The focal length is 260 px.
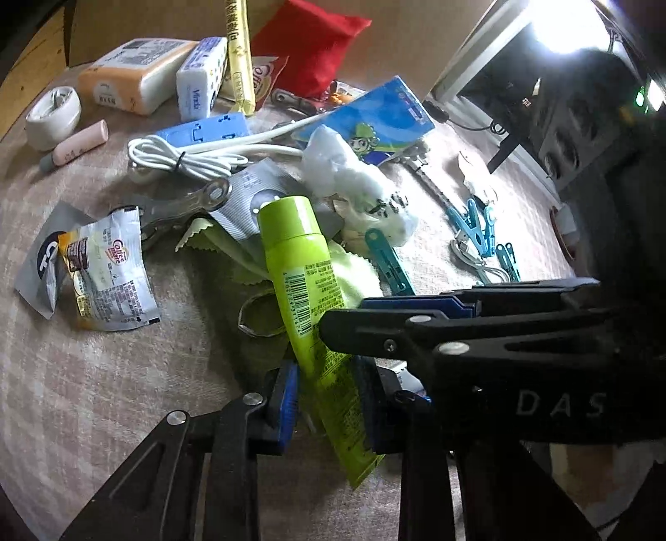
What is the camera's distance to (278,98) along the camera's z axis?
0.608 ft

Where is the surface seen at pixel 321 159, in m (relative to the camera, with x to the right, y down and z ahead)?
(-0.006, -0.069, 0.138)

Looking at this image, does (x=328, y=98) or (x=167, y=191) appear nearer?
(x=167, y=191)

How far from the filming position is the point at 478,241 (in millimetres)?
209

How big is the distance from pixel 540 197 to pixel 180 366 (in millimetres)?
595

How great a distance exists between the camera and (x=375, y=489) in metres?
0.121

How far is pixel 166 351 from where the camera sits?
0.365 feet

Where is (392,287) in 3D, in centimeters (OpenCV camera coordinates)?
(3.7, 0.5, 15.0)

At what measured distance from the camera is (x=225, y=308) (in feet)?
0.425

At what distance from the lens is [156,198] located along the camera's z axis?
0.425 feet

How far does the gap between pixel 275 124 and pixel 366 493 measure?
0.279 metres

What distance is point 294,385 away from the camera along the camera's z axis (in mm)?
92

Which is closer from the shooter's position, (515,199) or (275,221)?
(275,221)

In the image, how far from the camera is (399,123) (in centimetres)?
16.0

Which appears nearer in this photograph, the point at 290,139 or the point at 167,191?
the point at 167,191

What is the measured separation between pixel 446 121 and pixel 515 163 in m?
0.206

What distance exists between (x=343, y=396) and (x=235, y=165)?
0.145 metres
